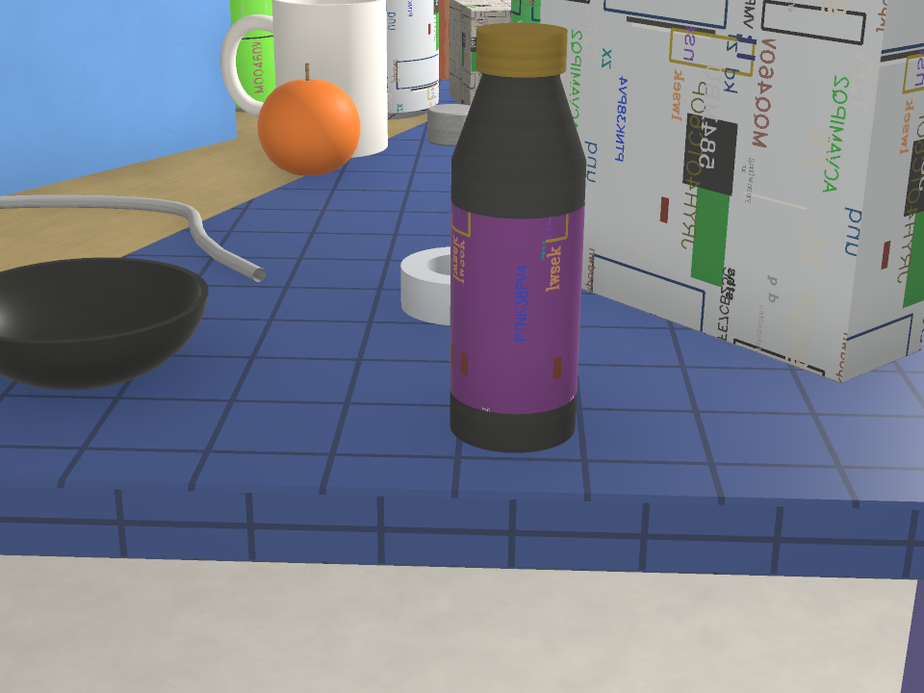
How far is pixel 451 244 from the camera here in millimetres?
471

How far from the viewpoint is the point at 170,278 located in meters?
0.57

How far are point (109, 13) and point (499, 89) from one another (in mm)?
449

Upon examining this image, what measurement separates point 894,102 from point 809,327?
9.4cm

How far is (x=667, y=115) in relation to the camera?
1.891 feet

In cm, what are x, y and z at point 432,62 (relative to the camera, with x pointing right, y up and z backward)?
(-2.1, 20.6, -98.7)

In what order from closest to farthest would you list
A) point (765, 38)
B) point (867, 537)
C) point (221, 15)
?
point (867, 537) → point (765, 38) → point (221, 15)

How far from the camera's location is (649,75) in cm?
57.9

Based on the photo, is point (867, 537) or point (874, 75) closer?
point (867, 537)

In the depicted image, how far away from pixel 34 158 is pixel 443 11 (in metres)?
3.61

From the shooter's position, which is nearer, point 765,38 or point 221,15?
point 765,38

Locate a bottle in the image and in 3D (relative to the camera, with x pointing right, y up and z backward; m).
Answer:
[517,246], at (0.018, 0.033, -0.452)

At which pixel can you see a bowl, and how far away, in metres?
(91, 313), 0.577 metres

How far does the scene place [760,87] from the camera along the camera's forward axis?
536 mm

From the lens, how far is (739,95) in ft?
1.79

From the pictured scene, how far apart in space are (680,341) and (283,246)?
22.5 centimetres

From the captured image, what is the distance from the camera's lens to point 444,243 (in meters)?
0.71

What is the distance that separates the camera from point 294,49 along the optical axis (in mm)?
854

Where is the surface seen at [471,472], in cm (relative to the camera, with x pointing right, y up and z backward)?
(0.3, -4.3, -46.6)
